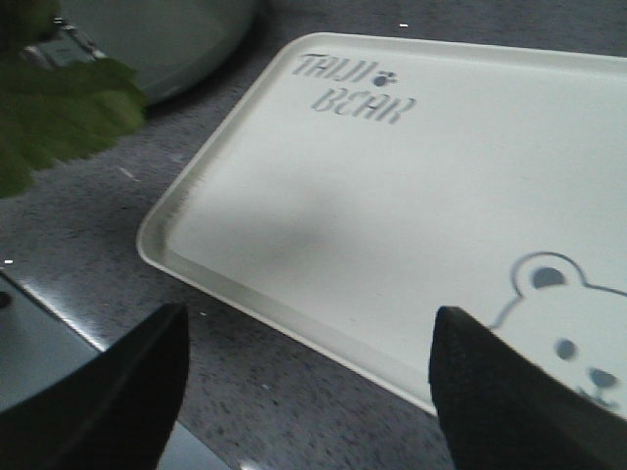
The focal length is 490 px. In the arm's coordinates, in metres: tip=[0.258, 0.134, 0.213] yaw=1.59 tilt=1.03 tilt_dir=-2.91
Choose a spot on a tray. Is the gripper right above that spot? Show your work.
Tray: pixel (388, 180)
Going straight down, the gripper lands at: (411, 458)
Gap right in the image: about 0.004 m
Gap up in the image: about 0.174 m
Image right, in the arm's axes = (cos(yaw), sin(yaw)) = (cos(1.59), sin(1.59)) = (-0.019, 1.000)
Image up, in the arm's axes = (-sin(yaw), cos(yaw)) = (-1.000, -0.019)
Move = gap right * image right + gap up * image up = 0.004 * (-0.019, 1.000) + 0.174 * (-1.000, -0.019) = (-0.174, 0.001) m
Goal = tip + move = (0.258, 0.134) + (-0.174, 0.001) = (0.084, 0.135) m
Distance to move = sqrt((-0.174)^2 + 0.001^2) = 0.174 m
Lined up (within 0.02 m)? 0.174 >= 0.02, so no
